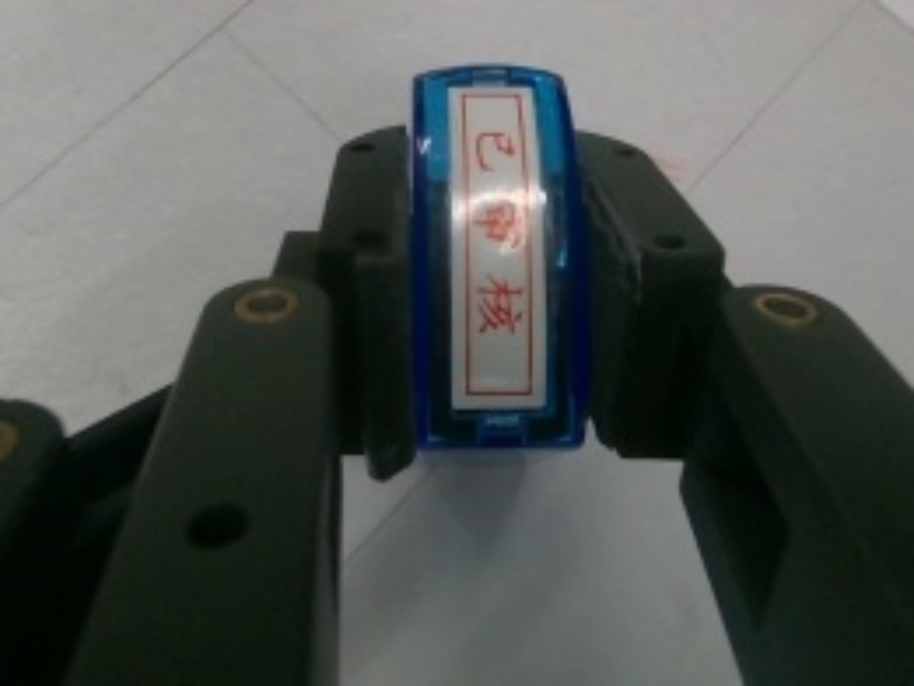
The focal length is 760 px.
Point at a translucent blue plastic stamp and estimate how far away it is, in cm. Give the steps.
Position in the image: (499, 250)
Edge pixels: (499, 68), (499, 446)
Span in the image = 446 − 68 = 378 px
Actual span ≈ 5.3 cm
Depth = focal length × actual span / span in the image = 760 × 5.3 / 378 = 10.7 cm
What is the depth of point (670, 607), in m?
0.12
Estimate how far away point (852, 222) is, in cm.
14.6
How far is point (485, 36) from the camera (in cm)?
15.3
